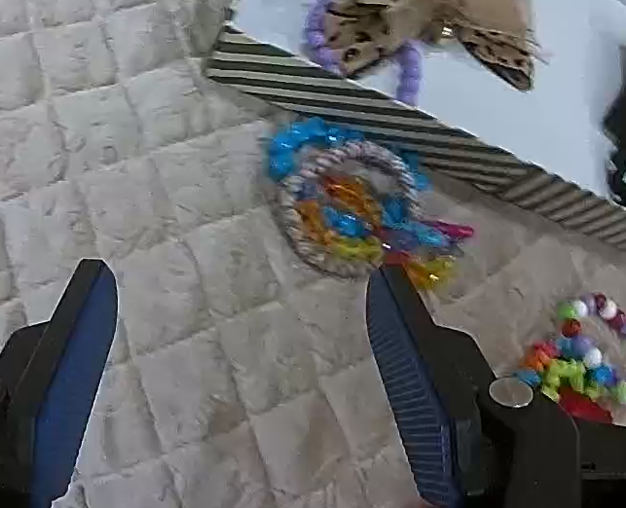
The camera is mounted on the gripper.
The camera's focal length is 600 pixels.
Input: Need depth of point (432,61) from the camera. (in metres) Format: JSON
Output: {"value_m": 0.292}
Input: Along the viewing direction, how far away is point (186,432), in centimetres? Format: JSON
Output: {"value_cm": 19.7}
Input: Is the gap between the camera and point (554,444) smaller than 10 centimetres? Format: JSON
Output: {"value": true}
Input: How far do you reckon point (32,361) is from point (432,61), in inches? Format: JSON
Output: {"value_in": 10.2}
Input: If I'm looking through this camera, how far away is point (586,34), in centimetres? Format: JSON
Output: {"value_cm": 36.1}
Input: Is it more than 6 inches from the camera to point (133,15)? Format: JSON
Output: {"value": true}
